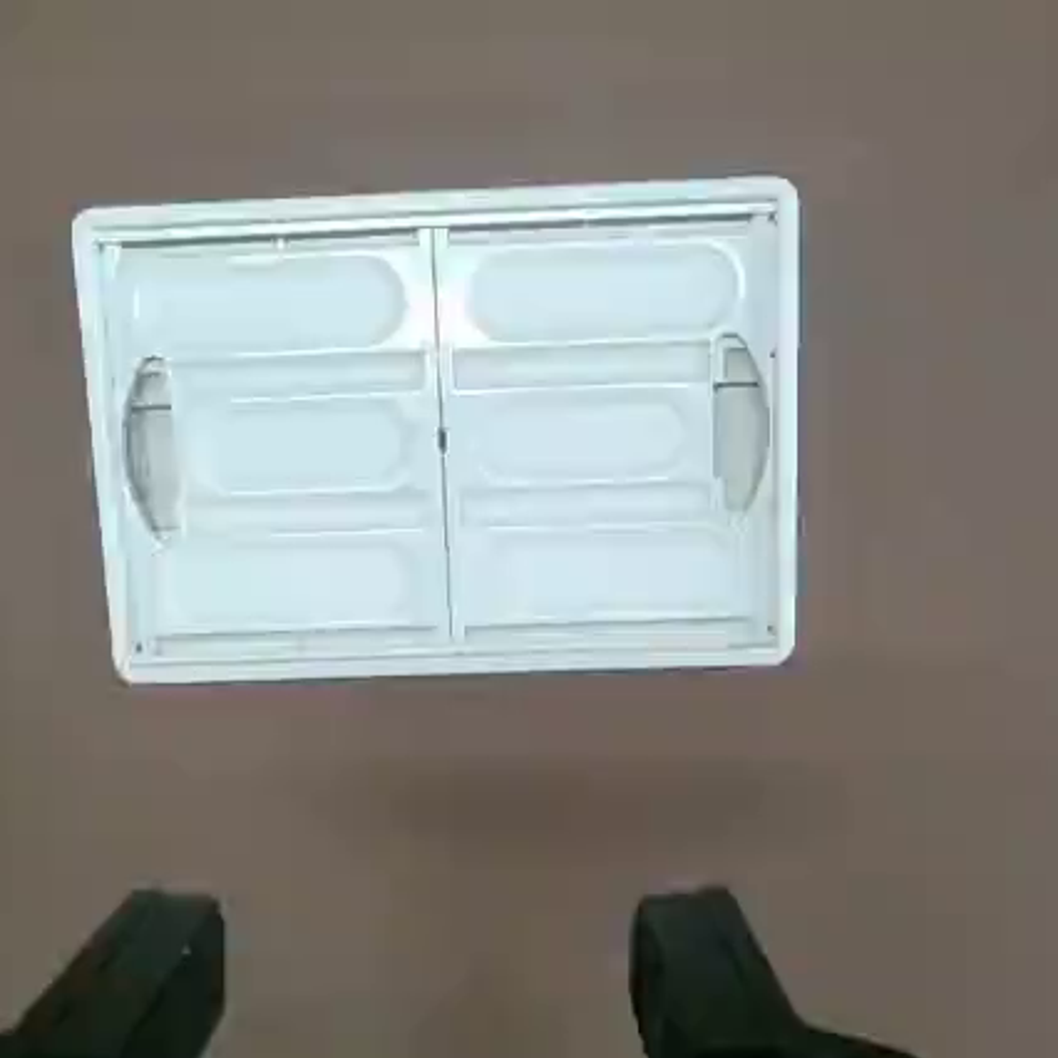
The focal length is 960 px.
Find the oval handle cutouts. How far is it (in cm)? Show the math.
Pixel: (152, 443)
Edges: (140, 367), (159, 537)
Span in the image = √((159 - 140)² + (537 - 367)²) = 171 px
Actual span ≈ 10.3 cm
Distance from the camera = focal length × actual span / span in the image = 960 × 10.3 / 171 = 57.8 cm
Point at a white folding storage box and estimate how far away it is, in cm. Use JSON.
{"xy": [435, 428], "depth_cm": 57.6}
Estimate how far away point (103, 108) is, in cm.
57.8
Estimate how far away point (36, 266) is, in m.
0.596
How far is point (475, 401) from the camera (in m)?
0.572
